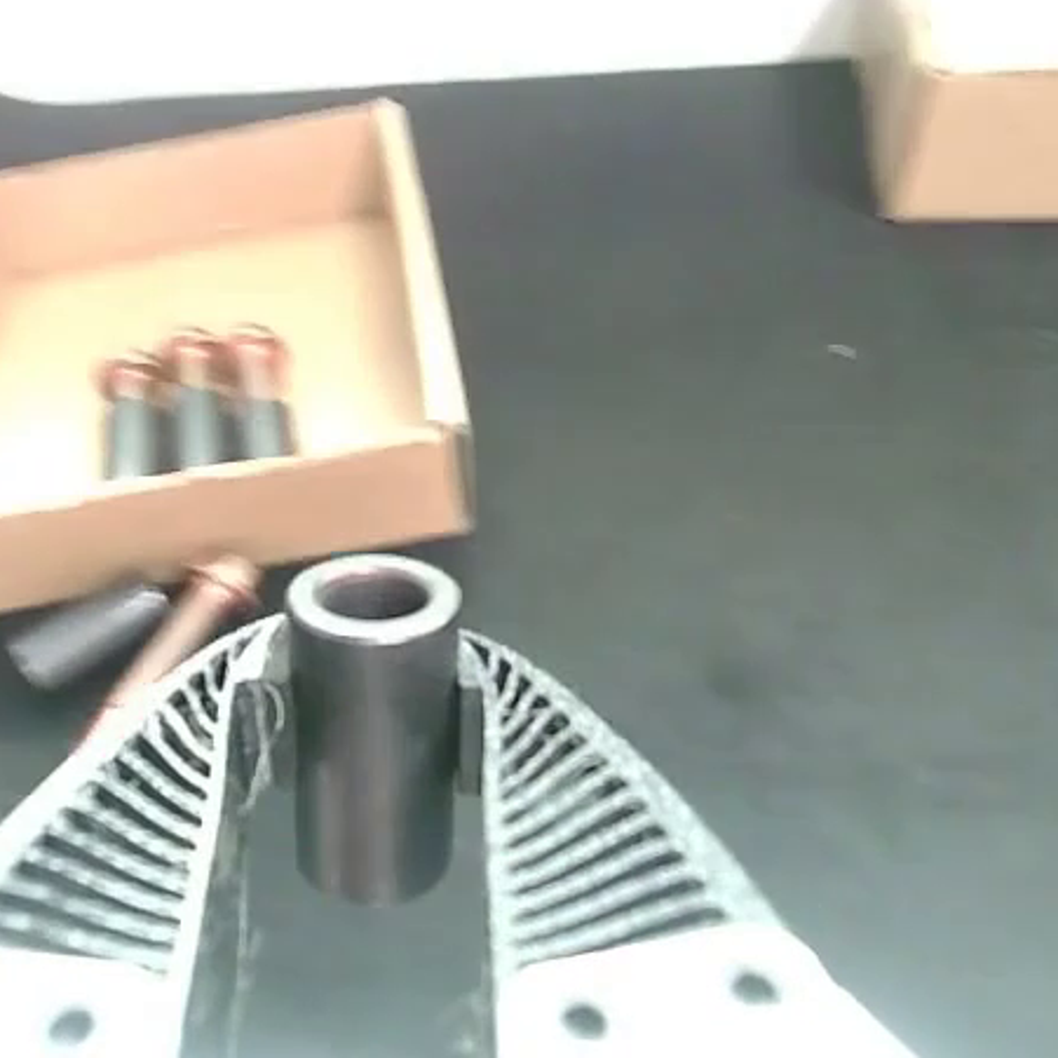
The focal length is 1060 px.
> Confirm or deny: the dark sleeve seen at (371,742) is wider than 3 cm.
no
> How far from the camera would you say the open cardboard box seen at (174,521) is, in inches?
10.0 in from the camera.
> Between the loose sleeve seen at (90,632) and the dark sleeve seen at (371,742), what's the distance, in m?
Close to 0.157 m.
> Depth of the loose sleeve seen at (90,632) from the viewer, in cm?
The loose sleeve seen at (90,632) sits about 26.0 cm away.
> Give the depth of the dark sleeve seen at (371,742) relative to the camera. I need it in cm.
It's about 12.0 cm away.
